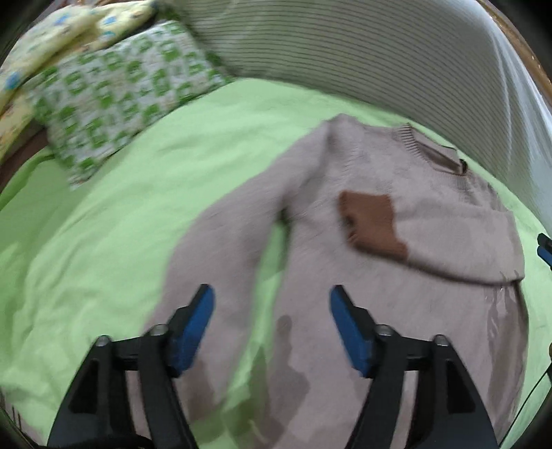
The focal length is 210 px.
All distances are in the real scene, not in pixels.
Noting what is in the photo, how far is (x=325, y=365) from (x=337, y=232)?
12.8 centimetres

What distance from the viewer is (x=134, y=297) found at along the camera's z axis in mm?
182

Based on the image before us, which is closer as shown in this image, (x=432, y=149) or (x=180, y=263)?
(x=180, y=263)

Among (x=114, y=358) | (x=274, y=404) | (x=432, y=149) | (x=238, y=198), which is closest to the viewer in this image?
(x=114, y=358)

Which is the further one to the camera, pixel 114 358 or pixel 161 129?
pixel 161 129

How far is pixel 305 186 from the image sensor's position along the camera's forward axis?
0.224 m

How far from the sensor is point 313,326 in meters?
0.169

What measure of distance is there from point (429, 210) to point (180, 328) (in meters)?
0.294

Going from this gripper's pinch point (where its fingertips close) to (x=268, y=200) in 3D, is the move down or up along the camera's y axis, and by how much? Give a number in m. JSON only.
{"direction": "up", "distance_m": 0.063}

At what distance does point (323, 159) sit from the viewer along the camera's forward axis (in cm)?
23.8

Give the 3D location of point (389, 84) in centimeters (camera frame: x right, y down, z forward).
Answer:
(20.1, -25.2, 25.9)

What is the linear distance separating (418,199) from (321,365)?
0.227 meters

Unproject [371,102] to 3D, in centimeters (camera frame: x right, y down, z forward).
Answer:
(18.2, -23.5, 30.9)

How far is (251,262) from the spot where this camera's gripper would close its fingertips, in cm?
5.9

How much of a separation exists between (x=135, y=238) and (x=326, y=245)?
8.61 inches

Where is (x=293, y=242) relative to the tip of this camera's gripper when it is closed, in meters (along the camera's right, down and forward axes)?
(0.019, -0.023, 0.072)

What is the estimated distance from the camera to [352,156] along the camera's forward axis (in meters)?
0.252

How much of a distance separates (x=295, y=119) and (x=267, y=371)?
0.325 metres

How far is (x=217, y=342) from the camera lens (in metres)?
0.148

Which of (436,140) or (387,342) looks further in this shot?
(436,140)

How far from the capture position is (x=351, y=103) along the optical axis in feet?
1.020

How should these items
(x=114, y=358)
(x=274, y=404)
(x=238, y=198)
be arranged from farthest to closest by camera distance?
1. (x=238, y=198)
2. (x=274, y=404)
3. (x=114, y=358)

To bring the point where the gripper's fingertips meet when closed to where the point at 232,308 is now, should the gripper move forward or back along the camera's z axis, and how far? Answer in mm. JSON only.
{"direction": "forward", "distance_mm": 32}

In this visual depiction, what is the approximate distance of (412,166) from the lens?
0.262m

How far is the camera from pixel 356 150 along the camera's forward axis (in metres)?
0.255

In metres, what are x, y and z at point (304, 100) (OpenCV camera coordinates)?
(0.054, -0.221, 0.310)

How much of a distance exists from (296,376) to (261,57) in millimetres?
483
